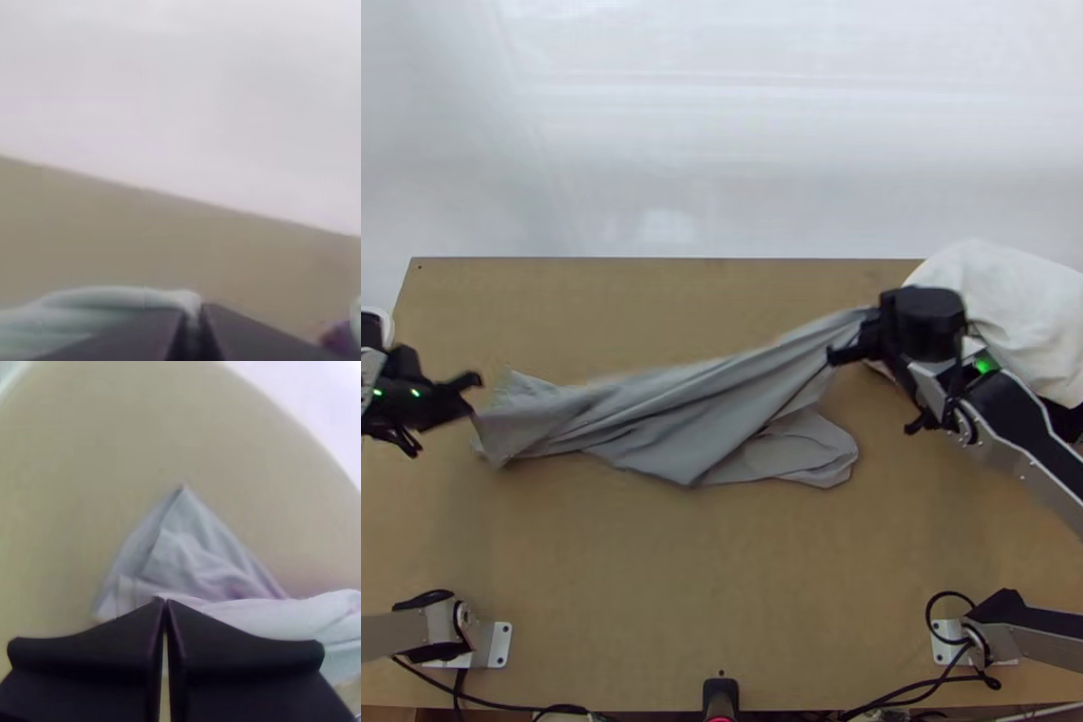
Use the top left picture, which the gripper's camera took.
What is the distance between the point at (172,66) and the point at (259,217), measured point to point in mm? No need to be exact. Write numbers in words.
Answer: one hundred sixty-nine millimetres
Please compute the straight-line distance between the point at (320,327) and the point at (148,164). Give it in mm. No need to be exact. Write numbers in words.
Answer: two hundred seventy-seven millimetres
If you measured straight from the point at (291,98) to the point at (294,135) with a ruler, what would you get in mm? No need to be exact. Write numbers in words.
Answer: forty-two millimetres
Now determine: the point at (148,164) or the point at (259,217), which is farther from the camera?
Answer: the point at (148,164)
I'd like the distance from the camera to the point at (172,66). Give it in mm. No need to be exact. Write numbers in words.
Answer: five hundred twenty-seven millimetres
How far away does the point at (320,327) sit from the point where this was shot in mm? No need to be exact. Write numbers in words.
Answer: three hundred ninety-three millimetres
